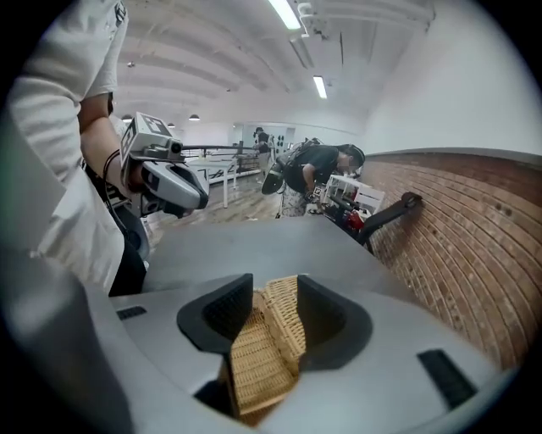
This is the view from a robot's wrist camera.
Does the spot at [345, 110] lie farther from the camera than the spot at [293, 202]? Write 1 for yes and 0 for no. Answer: 1
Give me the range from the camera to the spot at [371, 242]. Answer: 162 cm
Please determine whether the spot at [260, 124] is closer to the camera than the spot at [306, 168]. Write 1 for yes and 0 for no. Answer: 0
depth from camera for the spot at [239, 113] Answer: 440 cm
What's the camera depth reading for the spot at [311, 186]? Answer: 114 cm
